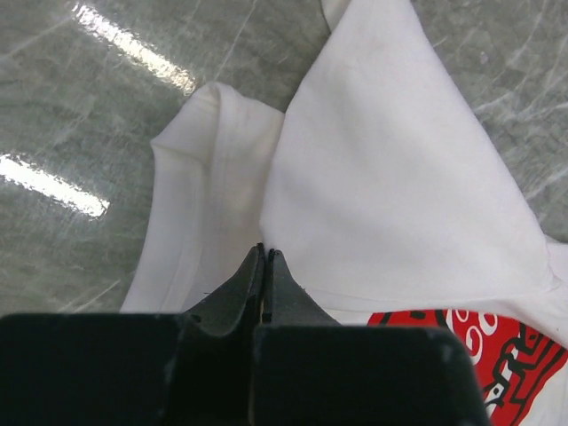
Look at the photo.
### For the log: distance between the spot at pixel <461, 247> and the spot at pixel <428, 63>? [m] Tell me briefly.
~0.12 metres

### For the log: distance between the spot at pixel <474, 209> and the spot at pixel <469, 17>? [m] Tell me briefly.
~0.12 metres

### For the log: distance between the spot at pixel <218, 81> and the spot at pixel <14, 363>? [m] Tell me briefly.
~0.16 metres

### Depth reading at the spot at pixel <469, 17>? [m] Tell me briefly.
About 0.21 metres from the camera.

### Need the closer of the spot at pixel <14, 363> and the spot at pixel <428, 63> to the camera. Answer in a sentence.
It looks like the spot at pixel <14, 363> is nearer.

